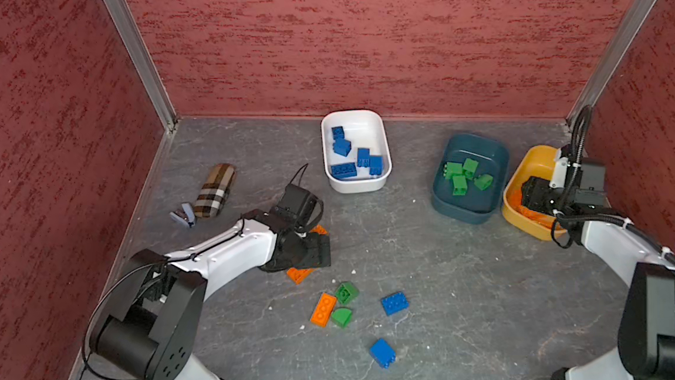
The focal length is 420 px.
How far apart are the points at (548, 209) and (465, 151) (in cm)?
36.6
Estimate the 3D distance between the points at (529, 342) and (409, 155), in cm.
52.6
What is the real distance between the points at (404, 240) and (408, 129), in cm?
35.7
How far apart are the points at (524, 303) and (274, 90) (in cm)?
82.1
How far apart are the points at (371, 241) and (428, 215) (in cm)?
15.9
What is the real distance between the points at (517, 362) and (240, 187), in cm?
73.9
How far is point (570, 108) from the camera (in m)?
1.245
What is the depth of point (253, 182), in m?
1.097
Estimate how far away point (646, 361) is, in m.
0.460
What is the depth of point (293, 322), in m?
0.874
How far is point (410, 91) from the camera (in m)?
1.195
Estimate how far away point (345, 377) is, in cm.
81.0
